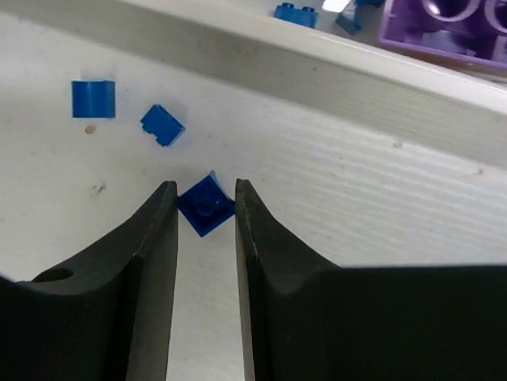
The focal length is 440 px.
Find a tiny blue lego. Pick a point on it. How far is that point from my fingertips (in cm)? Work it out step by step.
Where the fingertips would meet: at (207, 190), depth ≈ 14.9 cm
Tiny blue lego: at (205, 203), depth ≈ 15.6 cm
Forward = object depth - fingertip depth = 15.6 - 14.9 = 0.7 cm
Right of the fingertips ≈ -0.1 cm
Down from the fingertips ≈ 0.5 cm
Total distance = √(forward² + right² + down²) = √(0.7² + (-0.1)² + 0.5²) = 0.9 cm
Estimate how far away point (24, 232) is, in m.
0.200
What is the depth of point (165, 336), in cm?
11.4
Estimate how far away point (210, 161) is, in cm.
18.4
